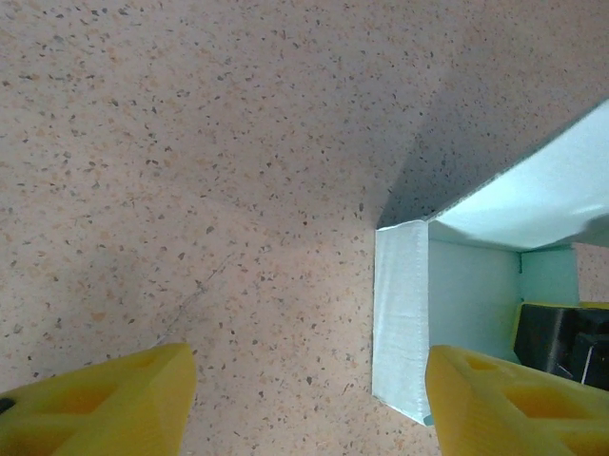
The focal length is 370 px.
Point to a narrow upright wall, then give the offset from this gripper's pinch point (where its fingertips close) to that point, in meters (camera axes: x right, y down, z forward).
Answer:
(400,323), offset (0.051, 0.018, 0.109)

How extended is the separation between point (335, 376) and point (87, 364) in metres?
0.124

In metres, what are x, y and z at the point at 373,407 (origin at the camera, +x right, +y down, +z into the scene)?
(0.041, 0.106, 0.217)

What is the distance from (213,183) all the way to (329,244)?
74 mm

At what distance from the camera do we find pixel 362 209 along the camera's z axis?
231 mm

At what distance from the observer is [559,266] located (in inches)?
10.68

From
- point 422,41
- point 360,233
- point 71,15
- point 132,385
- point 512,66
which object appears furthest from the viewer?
point 512,66

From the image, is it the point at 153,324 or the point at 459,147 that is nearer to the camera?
the point at 153,324

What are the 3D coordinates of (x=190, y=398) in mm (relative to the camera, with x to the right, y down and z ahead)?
(-29, 43, 92)

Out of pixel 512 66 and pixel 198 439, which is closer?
pixel 198 439

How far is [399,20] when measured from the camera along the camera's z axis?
10.51 inches

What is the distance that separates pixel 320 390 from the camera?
20.3 centimetres

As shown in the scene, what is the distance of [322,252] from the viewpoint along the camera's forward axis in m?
0.214

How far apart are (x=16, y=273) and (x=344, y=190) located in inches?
6.55

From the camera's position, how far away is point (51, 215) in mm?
155

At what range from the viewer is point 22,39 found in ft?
0.517

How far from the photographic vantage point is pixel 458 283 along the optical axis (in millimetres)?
260
